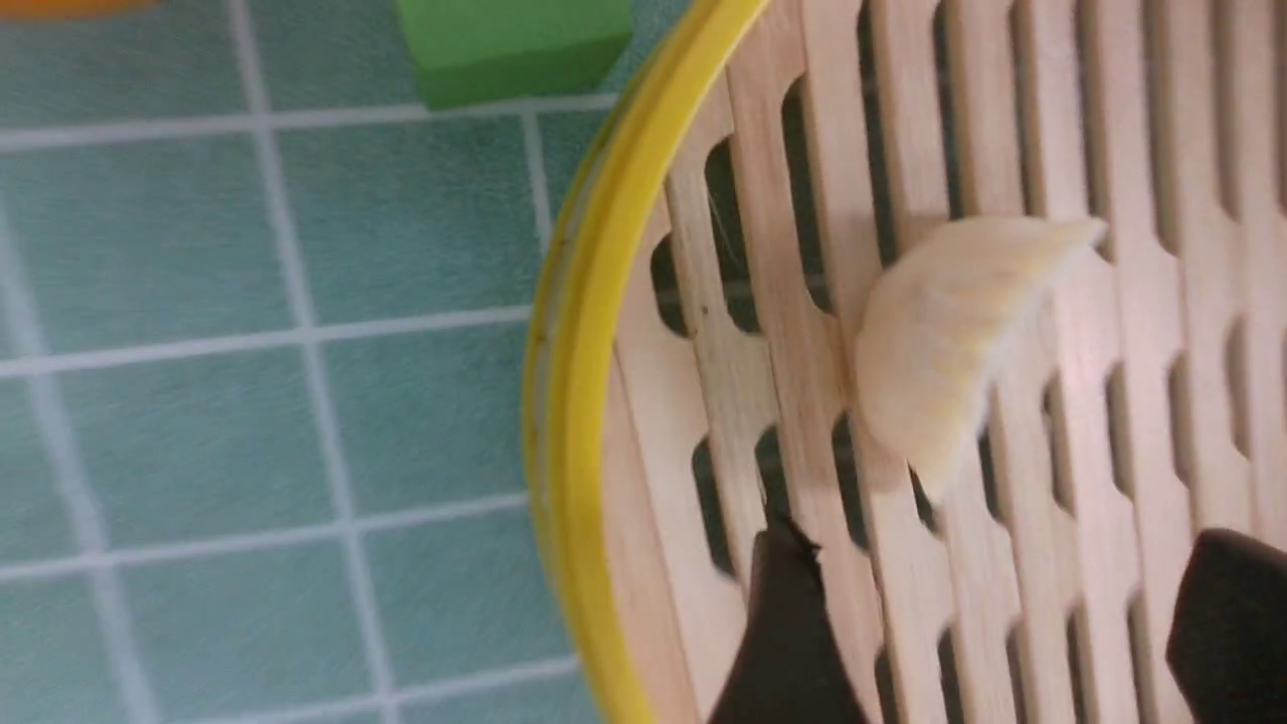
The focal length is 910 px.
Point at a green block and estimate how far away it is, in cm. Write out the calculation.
Location: (498, 48)
Edge pixels: (411, 54), (619, 54)
Size in pixels = 619 - 411 = 208 px
True size ≈ 3.2 cm
Depth = focal length * true size / size in pixels = 910 * 3.2 / 208 = 14.0 cm
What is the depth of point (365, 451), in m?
0.172
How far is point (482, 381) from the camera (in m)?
0.174
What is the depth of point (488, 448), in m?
0.177
